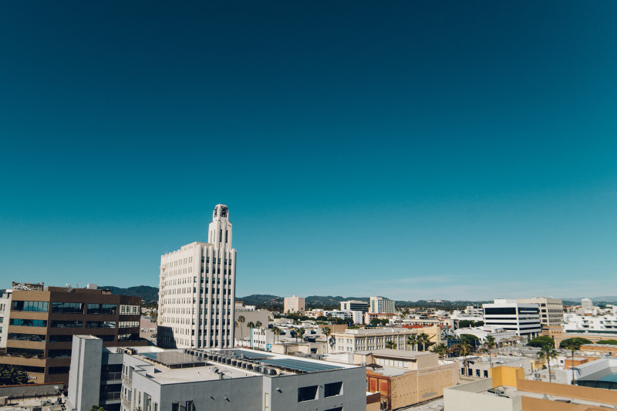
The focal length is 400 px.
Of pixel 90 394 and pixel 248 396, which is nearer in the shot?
pixel 248 396

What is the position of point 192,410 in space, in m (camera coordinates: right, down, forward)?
(-14.01, 24.76, 48.50)

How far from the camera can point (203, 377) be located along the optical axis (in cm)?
5531

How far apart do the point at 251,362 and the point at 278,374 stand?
361 inches

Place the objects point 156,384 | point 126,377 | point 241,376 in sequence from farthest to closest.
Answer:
point 126,377, point 241,376, point 156,384

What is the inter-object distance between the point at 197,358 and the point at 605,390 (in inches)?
2604

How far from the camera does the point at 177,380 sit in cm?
5234

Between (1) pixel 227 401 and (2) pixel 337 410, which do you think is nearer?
(1) pixel 227 401

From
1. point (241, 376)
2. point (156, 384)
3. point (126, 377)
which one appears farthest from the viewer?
point (126, 377)

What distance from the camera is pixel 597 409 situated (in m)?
50.7

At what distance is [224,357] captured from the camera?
7162cm

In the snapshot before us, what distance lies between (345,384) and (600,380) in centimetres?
4761

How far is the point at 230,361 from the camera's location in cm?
6844

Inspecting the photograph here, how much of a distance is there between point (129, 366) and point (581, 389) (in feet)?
252

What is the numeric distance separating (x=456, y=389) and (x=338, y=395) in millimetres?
16963

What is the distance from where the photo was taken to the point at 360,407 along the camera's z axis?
2500 inches

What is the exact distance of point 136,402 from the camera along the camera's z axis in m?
56.0

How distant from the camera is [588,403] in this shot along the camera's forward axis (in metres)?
61.9

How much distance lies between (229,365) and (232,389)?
16166 mm

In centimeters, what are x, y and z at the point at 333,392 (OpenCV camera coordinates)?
(379, 2835, 6078)

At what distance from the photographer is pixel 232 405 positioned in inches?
2030

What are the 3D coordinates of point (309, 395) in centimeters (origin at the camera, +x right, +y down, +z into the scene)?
(16, 2693, 5703)
